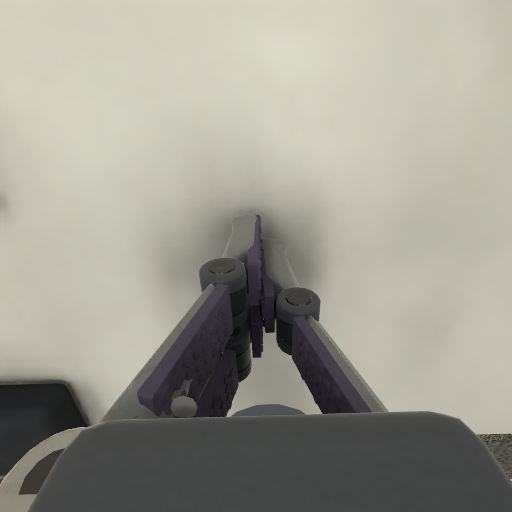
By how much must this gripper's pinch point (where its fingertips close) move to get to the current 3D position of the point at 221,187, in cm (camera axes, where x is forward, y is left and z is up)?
(0.2, 1.8, 3.9)

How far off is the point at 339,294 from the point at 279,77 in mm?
113

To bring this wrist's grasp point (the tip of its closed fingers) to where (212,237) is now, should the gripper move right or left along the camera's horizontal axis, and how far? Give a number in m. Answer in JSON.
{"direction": "left", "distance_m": 0.025}

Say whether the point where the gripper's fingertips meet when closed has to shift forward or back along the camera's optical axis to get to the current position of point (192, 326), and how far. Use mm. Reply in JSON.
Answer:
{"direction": "back", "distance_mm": 65}

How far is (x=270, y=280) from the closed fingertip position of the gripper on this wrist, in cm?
2.5

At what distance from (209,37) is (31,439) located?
246mm

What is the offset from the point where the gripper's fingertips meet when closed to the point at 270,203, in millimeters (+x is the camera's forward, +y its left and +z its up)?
(6, -5, 32)

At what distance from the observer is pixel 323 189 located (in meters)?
0.136

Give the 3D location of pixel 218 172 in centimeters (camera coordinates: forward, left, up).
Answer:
(13.2, 1.7, 3.9)

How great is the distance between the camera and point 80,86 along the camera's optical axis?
116 mm

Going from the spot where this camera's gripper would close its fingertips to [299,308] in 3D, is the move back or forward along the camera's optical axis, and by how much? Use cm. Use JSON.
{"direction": "back", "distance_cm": 4.2}

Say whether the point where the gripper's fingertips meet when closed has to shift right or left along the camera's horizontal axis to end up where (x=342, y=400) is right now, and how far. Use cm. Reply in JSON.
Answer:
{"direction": "right", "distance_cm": 1.8}

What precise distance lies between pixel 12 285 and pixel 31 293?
1.0cm

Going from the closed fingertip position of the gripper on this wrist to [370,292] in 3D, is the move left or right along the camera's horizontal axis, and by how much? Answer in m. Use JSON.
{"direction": "right", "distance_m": 0.064}

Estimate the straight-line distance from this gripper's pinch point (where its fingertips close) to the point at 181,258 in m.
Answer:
0.047

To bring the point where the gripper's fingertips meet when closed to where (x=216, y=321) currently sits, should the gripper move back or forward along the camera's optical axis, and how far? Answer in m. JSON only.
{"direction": "back", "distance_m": 0.056}

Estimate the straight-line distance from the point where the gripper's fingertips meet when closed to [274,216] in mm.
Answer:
29

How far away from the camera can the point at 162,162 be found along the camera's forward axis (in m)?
0.129

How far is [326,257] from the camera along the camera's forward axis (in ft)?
0.501

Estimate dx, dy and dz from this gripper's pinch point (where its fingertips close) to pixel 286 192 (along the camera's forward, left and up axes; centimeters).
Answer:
(0.4, -1.2, 3.7)
